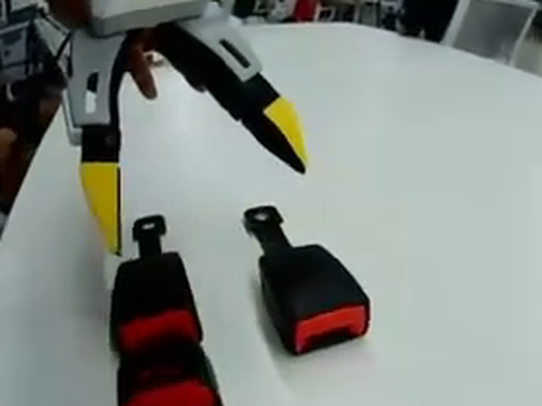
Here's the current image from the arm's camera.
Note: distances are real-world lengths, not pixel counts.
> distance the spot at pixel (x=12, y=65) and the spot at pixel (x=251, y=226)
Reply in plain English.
Around 243.7 cm, point to point.
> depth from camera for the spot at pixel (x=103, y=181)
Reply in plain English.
The camera is 21.8 cm from the spot at pixel (x=103, y=181).
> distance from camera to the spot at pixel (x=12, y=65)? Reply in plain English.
Close to 200.1 cm.
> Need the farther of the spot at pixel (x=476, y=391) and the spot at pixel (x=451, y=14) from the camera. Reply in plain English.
Looks like the spot at pixel (x=451, y=14).
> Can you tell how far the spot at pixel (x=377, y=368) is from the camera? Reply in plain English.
About 20.7 cm from the camera.
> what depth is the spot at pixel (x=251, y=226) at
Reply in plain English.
That's 32.6 cm.
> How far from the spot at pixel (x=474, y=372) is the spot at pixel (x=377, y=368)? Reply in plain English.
My estimate is 5.7 cm.
